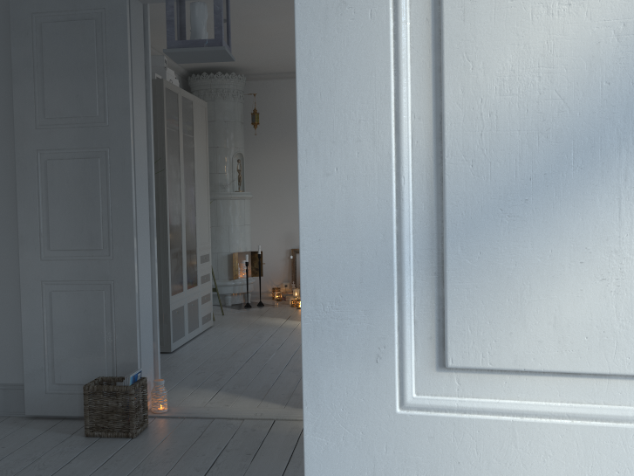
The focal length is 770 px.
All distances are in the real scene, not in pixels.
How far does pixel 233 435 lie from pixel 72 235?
4.54 ft

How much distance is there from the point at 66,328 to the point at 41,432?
565 millimetres

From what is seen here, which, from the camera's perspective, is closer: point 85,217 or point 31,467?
point 31,467

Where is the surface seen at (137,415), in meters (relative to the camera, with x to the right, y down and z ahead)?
(-0.92, 0.91, 3.92)

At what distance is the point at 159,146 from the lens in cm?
605

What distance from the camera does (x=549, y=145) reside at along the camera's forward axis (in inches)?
35.7

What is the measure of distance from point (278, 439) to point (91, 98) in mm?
2044

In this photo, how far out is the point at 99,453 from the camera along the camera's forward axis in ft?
11.8

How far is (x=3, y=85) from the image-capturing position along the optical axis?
4231mm

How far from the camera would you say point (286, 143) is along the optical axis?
9.71m

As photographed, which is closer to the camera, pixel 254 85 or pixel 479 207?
pixel 479 207

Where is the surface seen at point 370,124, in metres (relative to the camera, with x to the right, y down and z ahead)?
(0.07, -0.14, 0.96)

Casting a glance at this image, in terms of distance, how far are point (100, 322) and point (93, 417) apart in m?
0.54

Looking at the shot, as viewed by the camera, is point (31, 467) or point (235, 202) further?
point (235, 202)

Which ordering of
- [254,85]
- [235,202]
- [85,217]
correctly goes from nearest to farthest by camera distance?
[85,217]
[235,202]
[254,85]

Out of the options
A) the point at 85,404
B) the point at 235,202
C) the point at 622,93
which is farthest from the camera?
the point at 235,202

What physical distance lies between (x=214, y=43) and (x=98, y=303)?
1.92 meters

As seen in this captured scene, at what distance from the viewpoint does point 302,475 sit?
10.8 ft

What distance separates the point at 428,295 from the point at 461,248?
0.07 m

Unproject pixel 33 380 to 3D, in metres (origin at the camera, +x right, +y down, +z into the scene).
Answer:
(-1.57, 0.79, 4.20)

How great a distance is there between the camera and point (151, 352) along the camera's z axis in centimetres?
440

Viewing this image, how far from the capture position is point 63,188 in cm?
413

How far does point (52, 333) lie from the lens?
13.7 ft
